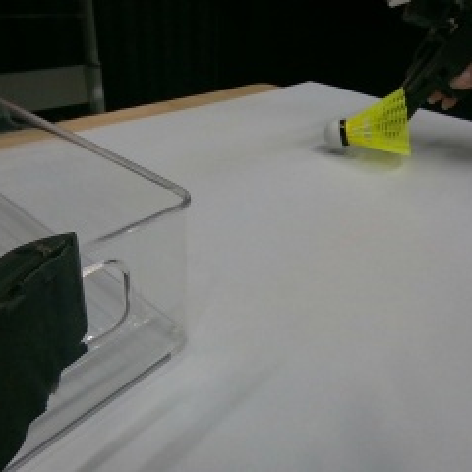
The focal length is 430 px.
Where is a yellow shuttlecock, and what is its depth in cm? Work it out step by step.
Position in the image: (374, 130)
Edge pixels: (326, 128), (406, 121)
Size in pixels = √((406 - 326)² + (128 - 121)²) = 80 px
Physical size ≈ 7.6 cm
Depth = focal length × physical size / size in pixels = 430 × 7.6 / 80 = 40.9 cm
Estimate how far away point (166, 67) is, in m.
2.141
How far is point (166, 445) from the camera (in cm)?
16.3
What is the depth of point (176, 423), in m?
0.171
